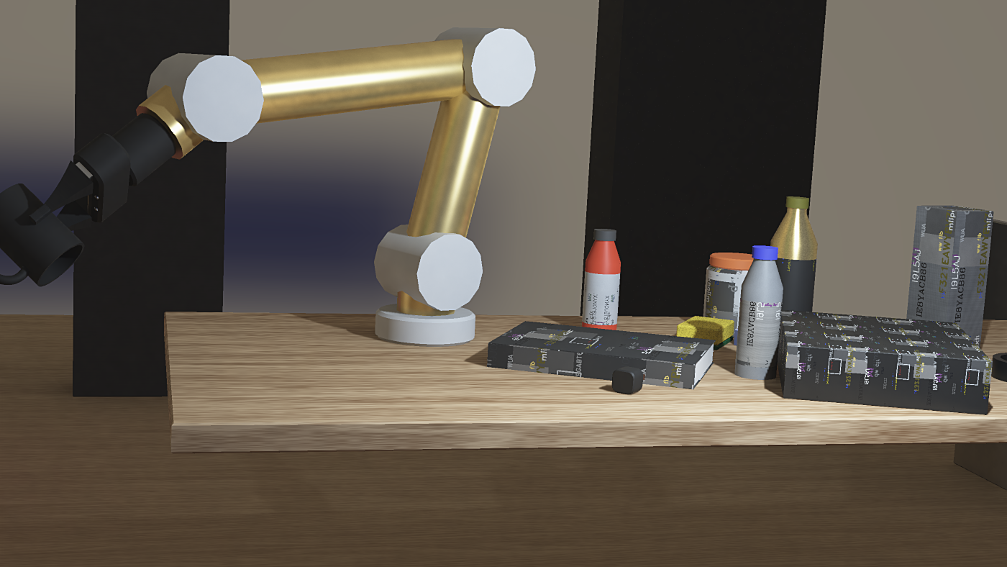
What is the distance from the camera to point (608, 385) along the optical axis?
165.9cm

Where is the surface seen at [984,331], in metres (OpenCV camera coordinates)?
(0.711, 0.071, 2.164)

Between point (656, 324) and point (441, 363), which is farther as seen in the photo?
point (656, 324)

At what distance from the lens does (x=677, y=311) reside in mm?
4806

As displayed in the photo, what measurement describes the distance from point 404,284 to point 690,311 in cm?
307.3

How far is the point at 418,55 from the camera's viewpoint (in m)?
1.79

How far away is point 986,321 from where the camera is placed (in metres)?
2.25

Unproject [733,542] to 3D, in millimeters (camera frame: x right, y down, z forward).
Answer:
(544, 614, 3463)

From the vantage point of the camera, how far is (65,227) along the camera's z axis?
1.57m

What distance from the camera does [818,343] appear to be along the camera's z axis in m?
1.65

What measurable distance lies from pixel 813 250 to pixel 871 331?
219 mm

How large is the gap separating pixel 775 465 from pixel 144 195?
2.07m

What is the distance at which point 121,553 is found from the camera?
124.92 inches

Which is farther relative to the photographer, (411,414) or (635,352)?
(635,352)

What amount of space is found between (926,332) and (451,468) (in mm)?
2341

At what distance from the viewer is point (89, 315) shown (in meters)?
4.52

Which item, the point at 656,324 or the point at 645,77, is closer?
the point at 656,324
